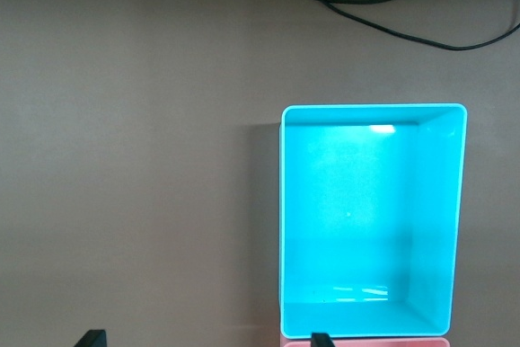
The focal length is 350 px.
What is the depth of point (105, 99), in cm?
54.0
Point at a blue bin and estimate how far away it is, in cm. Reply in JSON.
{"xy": [371, 173], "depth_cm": 55.3}
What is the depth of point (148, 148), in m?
0.550
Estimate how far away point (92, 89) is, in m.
0.538
